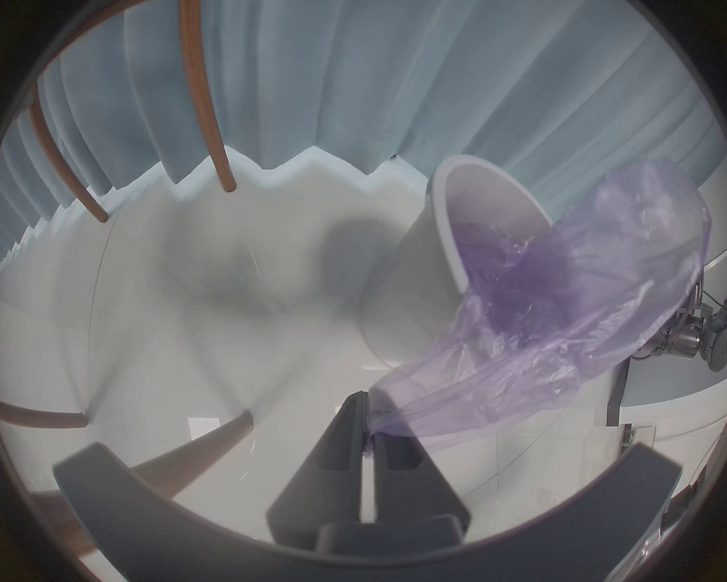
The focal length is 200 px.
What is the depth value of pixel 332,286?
Around 12.7 inches

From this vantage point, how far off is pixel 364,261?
Around 14.1 inches

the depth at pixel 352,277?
Around 13.4 inches

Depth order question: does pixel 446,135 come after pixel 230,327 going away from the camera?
Yes

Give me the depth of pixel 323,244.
Around 13.5 inches

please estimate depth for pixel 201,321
Around 9.5 inches

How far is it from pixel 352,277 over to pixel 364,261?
Around 1.6 inches

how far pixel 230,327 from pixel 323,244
Around 8.2 inches

